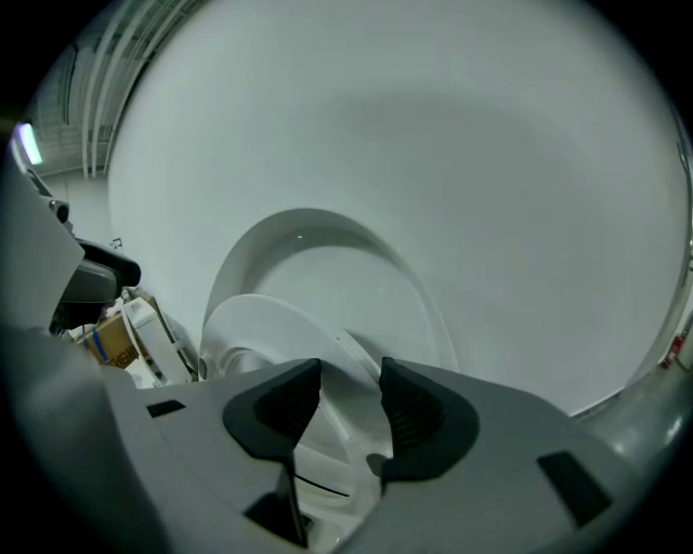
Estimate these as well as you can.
the depth at the spot at pixel [326, 302] in m? Round it.
Answer:
Around 0.20 m.
Camera distance of the spot at pixel [457, 185] in m? Round it.
Answer:
The spot at pixel [457, 185] sits about 0.15 m away.
Can you tell how far the spot at pixel [376, 332] is from the camera in m? Round it.
Answer:
Roughly 0.18 m.
Find the depth of the spot at pixel [482, 322]. (in m) Round it.
Answer:
Its depth is about 0.16 m.
What depth does the camera see the spot at pixel [376, 258] at in m? Round it.
Answer:
About 0.18 m.
Quick one: the spot at pixel [493, 231] nearer the lens than the spot at pixel [312, 128]? Answer yes or no.
Answer:
yes
